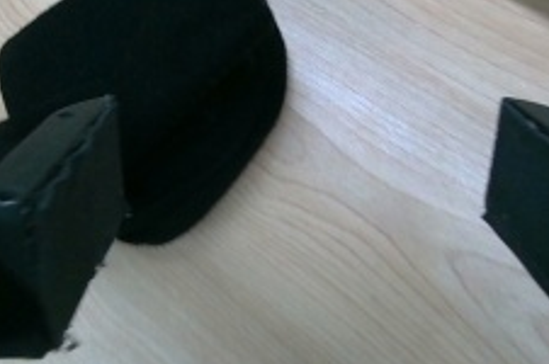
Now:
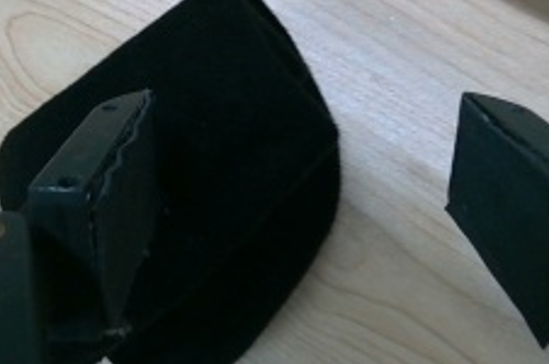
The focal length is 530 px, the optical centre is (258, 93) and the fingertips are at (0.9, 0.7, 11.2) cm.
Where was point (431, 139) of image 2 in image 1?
[362, 60]
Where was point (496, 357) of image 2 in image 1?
[407, 234]
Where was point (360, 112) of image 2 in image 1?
[307, 38]
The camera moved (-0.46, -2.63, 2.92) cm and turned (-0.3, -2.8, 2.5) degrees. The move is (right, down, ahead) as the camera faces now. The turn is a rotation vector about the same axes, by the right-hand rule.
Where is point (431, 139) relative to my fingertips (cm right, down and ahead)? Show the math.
In image 1: (362, 60)
Lens distortion: small
With the camera's turn undone = (362, 60) rotated by (0.3, 2.8, -2.5) degrees = (388, 52)
Parallax in y = 52 - 139 = -87 px
Pixels from centre = 52 - 93 = -41 px
Depth = (focal length * move down - pixels from centre * move ahead) / parallax = (530 * (-2.63) - (-41) * 2.92) / (-87) = (-1393.9 - (-119.72)) / (-87) = -1274.18 / (-87) = 14.6 cm
Right of the camera = (x - centre x) * depth / focal length = (431 - 258) * 14.6 / 530 = 4.8 cm
Down from the camera = (y - centre y) * depth / focal length = (139 - 93) * 14.6 / 530 = 1.3 cm
From the fingertips = (right, down, depth) - fingertips = (4.8, 1.3, 14.6) - (0.9, 0.7, 11.2) = (3.9, 0.6, 3.4) cm
If I closed now, would that point be between the fingertips? no
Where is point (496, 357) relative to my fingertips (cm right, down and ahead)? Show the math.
In image 1: (407, 234)
Lens distortion: small
With the camera's turn undone = (407, 234) rotated by (0.3, 2.8, -2.5) degrees = (441, 226)
Parallax in y = 226 - 357 = -131 px
Pixels from centre = 226 - 93 = 133 px
Depth = (focal length * move down - pixels from centre * move ahead) / parallax = (530 * (-2.63) - 133 * 2.92) / (-131) = (-1393.9 - 388.36) / (-131) = -1782.26 / (-131) = 13.6 cm
Right of the camera: about 6.2 cm
Down from the camera: about 6.9 cm
From the fingertips = (right, down, depth) - fingertips = (6.2, 6.9, 13.6) - (0.9, 0.7, 11.2) = (5.3, 6.2, 2.4) cm
If I closed now, would that point be between the fingertips? no
